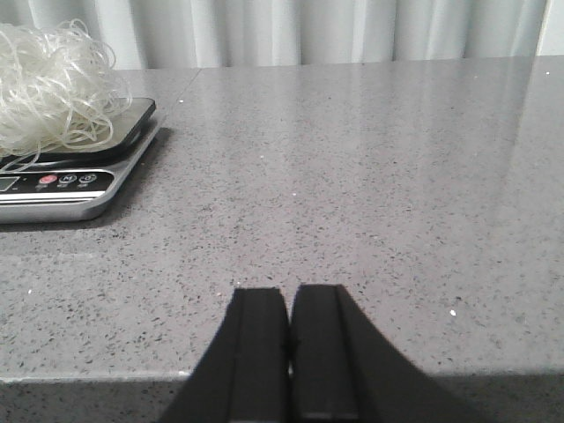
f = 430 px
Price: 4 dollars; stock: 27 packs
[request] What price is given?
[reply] 4 dollars
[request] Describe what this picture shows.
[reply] A kitchen scale holding a pile of thin, pale noodles sits at the left of a speckled grey countertop, with dark gripper fingers at the bottom edge.
[request] depth from camera for the spot at [240, 359]
No need to be exact.
[reply] around 8 centimeters
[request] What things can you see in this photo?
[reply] A digital scale, a heap of thin pale noodles, a speckled countertop, a white ridged backdrop and dark gripper fingers.
[request] Need depth of the scale at [70, 180] from the camera. No need to be exact.
[reply] around 32 centimeters
[request] Depth reading at the spot at [248, 333]? No need to be exact.
[reply] around 9 centimeters
[request] Which of the spot at [84, 78] and the spot at [41, 341] is at the front, depth-wise?
[reply] the spot at [41, 341]
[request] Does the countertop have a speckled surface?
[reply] Yes, it is speckled.
